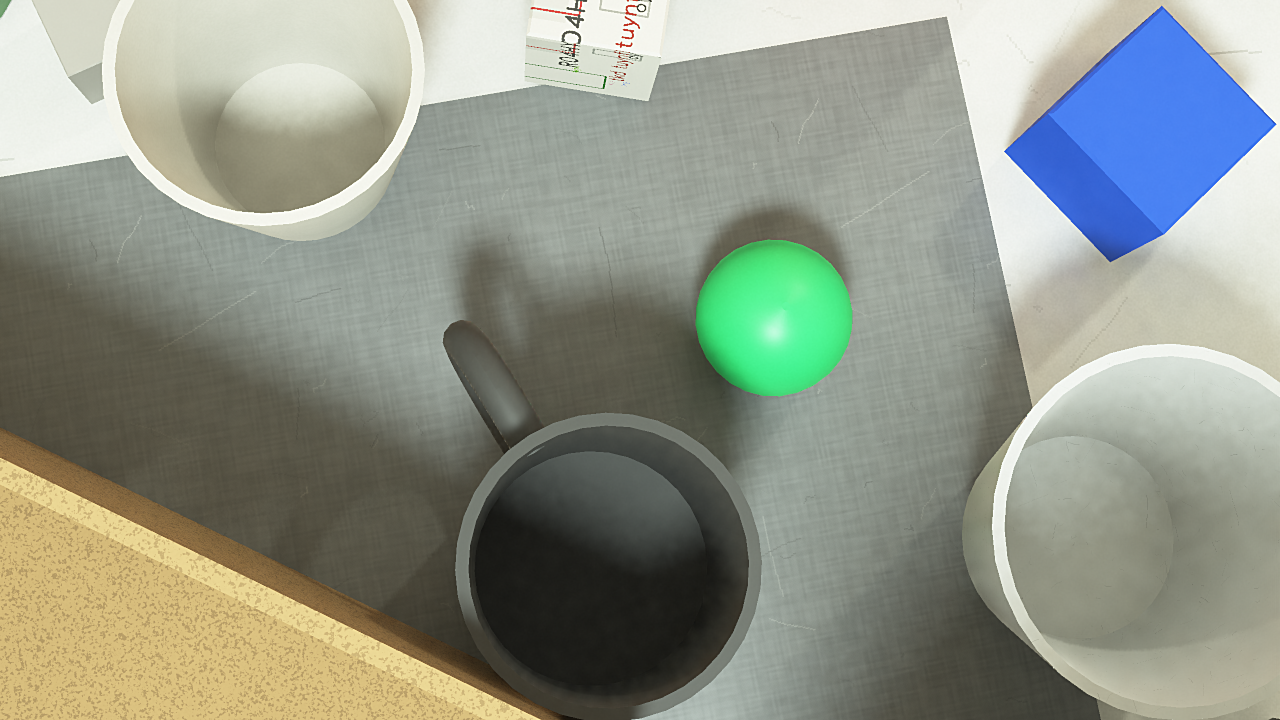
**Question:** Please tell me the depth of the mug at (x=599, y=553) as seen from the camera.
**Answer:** Seen from the camera, the mug at (x=599, y=553) lies at a depth of 49.4 cm.

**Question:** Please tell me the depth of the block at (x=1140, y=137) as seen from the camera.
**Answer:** Seen from the camera, the block at (x=1140, y=137) lies at a depth of 47.9 cm.

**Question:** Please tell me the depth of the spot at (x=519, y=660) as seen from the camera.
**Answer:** Seen from the camera, the spot at (x=519, y=660) lies at a depth of 48.9 cm.

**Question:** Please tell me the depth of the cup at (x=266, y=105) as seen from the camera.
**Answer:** Seen from the camera, the cup at (x=266, y=105) lies at a depth of 50.2 cm.

